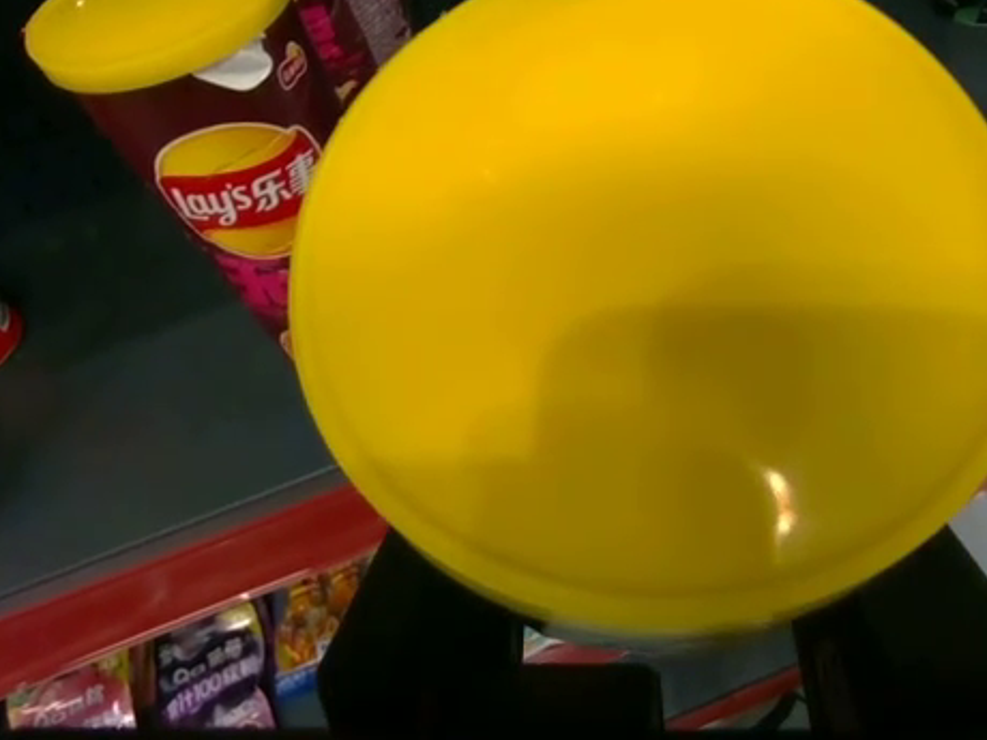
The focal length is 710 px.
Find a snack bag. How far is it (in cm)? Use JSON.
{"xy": [209, 655], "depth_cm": 71.8}
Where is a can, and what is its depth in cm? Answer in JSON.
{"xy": [174, 43], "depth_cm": 17.6}
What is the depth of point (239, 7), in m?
0.182
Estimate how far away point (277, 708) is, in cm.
68.7
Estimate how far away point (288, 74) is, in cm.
19.7
